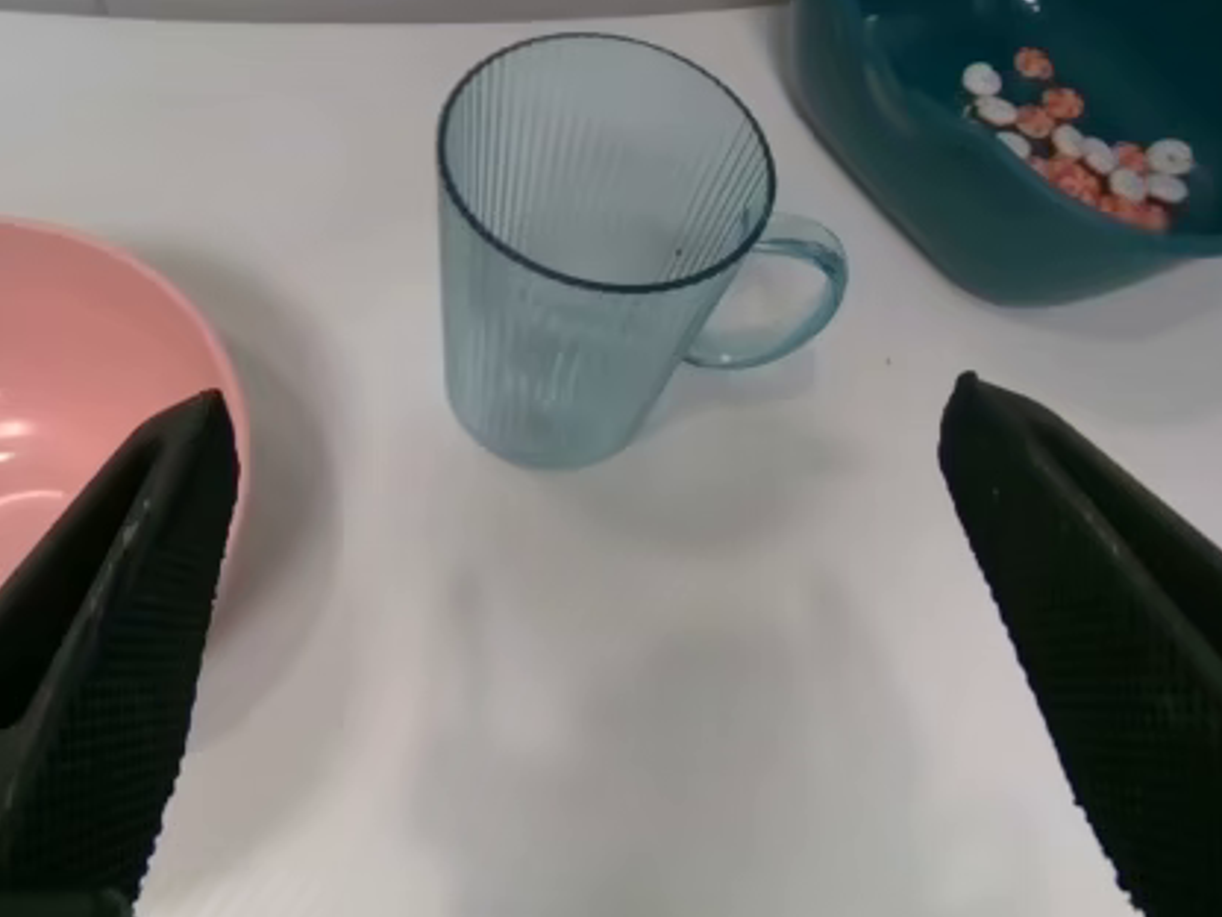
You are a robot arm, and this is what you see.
Please work out how wide the ribbed pale blue-green cup is. Answer in inches. Just the number.
3.8

distance from camera to the ribbed pale blue-green cup? Answer in inches. Just the number.
10.8

